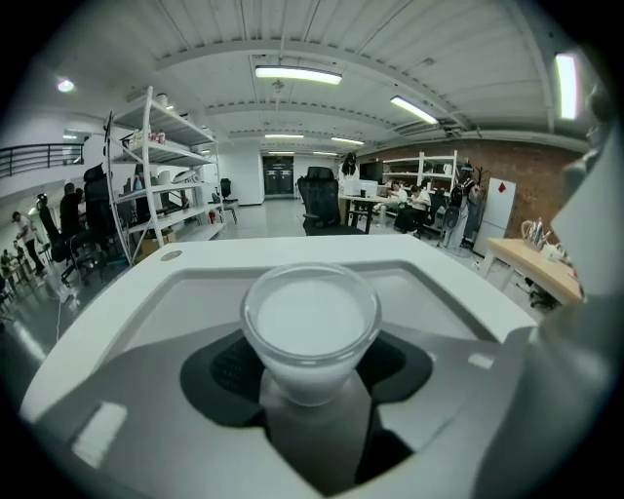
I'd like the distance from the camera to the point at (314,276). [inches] 2.6 in
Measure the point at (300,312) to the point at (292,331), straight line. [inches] 0.3 in
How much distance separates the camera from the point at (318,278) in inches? 2.6 in
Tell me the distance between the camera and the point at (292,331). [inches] 2.0 in
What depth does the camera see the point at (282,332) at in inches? 2.0 in
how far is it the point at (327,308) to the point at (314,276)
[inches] 0.6 in
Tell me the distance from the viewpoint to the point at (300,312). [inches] 2.2 in
